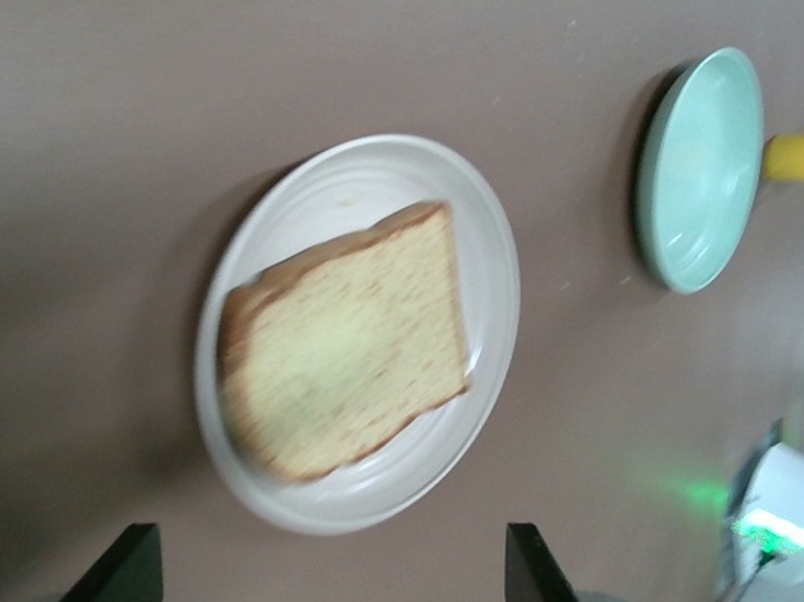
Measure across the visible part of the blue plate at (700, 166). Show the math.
Physical size ≈ 19.8 cm
Edges: (675, 290), (724, 48)
Size in pixels = √((724 - 675)² + (290 - 48)²) = 247 px
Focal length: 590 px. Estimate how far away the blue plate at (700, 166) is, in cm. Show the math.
Depth = focal length × physical size / size in pixels = 590 × 19.8 / 247 = 47.3 cm
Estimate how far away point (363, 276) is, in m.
0.292
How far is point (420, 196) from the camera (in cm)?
31.8
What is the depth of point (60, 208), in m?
0.213
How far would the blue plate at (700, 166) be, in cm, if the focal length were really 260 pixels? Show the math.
Depth = focal length × physical size / size in pixels = 260 × 19.8 / 247 = 20.8 cm
